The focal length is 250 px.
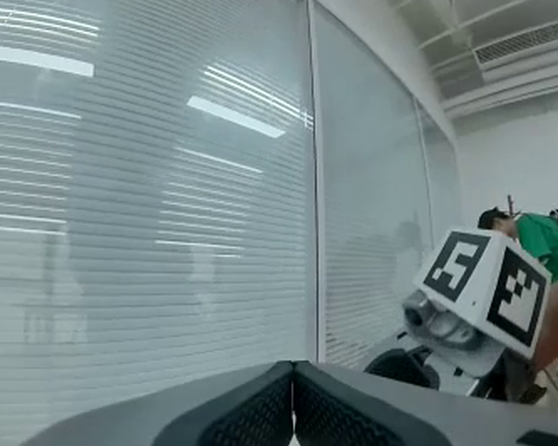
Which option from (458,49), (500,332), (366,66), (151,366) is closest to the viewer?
(500,332)

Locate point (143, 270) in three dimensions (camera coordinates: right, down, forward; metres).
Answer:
(-0.268, 0.092, 0.463)

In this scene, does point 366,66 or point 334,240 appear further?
point 366,66

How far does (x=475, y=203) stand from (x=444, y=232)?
0.918 m

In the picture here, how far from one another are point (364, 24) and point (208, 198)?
158.1cm

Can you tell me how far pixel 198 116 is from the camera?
58.0 centimetres

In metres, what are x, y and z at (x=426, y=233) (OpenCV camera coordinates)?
(0.856, 0.057, 1.336)

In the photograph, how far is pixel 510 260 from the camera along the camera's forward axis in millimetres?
127

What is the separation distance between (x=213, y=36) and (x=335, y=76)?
549 millimetres

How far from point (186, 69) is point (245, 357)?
0.731 meters

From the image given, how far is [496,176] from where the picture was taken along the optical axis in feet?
6.427

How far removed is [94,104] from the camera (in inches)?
17.06

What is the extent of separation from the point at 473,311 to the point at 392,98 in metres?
1.538

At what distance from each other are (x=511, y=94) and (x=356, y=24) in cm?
173.3

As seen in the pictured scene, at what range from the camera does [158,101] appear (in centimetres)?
52.1

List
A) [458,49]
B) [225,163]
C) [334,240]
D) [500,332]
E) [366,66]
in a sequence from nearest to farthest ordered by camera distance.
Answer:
[500,332]
[225,163]
[334,240]
[366,66]
[458,49]

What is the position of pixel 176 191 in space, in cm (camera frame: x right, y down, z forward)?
(-22.0, -6.8, 52.7)

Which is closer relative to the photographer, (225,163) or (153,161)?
(153,161)

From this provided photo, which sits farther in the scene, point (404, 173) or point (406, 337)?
point (404, 173)

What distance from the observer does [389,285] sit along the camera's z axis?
99.5 cm

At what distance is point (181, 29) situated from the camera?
22.49 inches

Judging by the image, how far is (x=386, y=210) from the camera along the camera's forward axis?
1.055m

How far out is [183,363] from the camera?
479 millimetres
